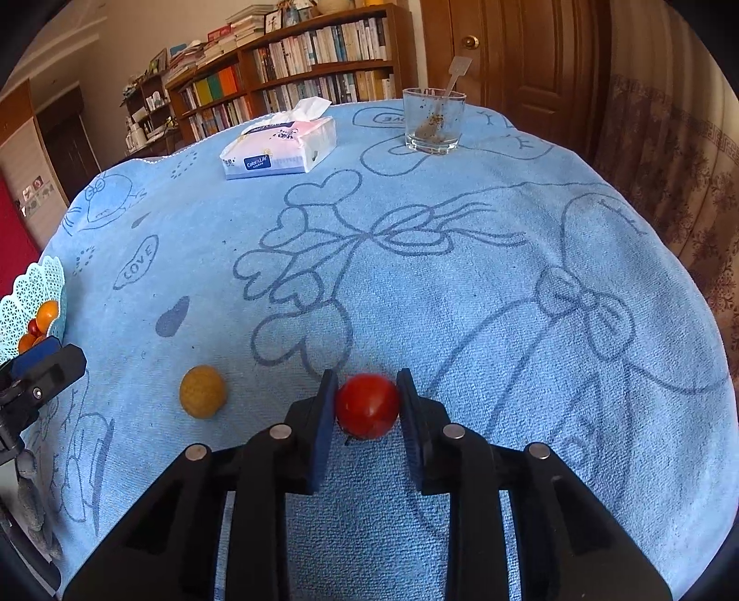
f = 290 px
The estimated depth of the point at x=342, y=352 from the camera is 14.4 centimetres.
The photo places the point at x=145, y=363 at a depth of 15.2 centimetres.
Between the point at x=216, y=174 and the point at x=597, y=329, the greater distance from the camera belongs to the point at x=216, y=174.
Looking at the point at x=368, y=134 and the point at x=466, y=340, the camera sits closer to the point at x=466, y=340.
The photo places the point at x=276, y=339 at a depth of 15.5 centimetres.
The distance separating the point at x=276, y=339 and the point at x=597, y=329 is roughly 18.5 centimetres.
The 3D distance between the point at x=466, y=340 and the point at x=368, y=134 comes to 32.6 centimetres.
